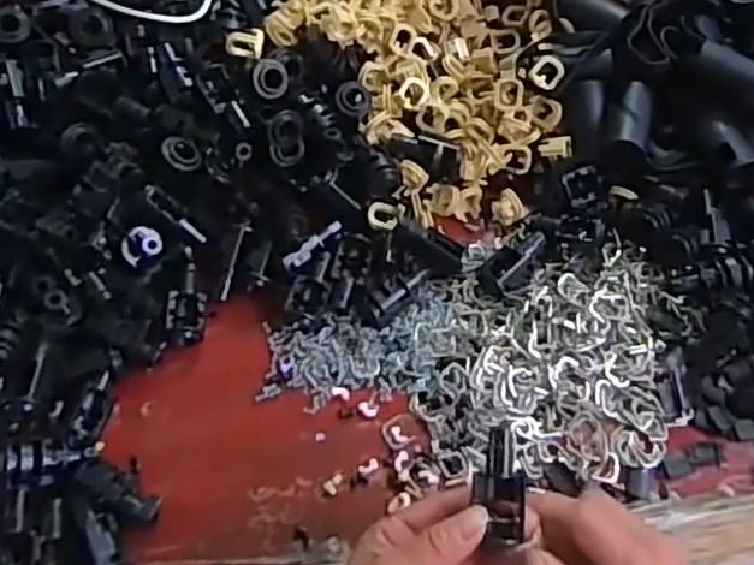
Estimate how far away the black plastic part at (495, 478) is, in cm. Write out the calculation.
Endpoints: (501, 424), (501, 547)
Real span ≈ 5.9 cm
Span in pixels = 547 - 424 = 123 px
Focal length ≈ 770 px
Depth = focal length * real span / span in pixels = 770 * 5.9 / 123 = 36.9 cm
